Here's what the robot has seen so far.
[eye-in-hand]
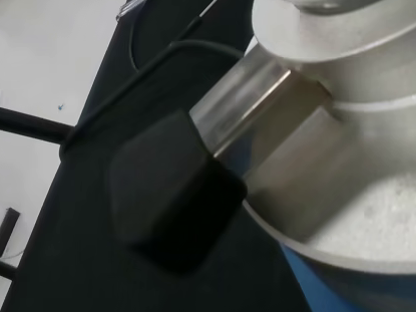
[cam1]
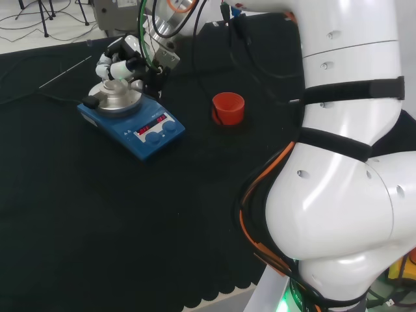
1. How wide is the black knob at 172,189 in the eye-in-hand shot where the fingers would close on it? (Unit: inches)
1.2 inches
